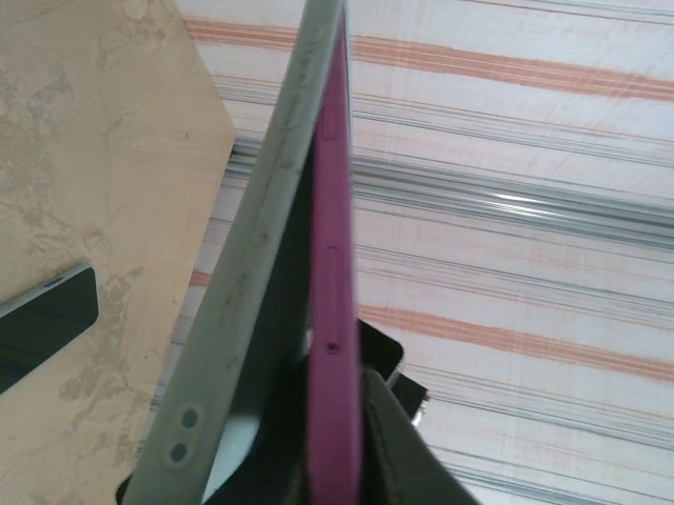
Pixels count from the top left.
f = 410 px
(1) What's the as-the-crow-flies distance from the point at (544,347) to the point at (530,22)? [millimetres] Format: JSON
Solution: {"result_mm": 513}
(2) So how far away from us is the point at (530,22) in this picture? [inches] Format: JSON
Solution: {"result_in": 16.9}
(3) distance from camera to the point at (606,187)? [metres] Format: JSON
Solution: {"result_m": 0.682}
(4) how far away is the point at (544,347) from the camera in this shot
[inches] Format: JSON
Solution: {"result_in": 27.5}
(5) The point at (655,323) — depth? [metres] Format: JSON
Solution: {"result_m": 0.702}
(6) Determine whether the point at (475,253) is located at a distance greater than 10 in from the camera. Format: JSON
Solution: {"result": true}
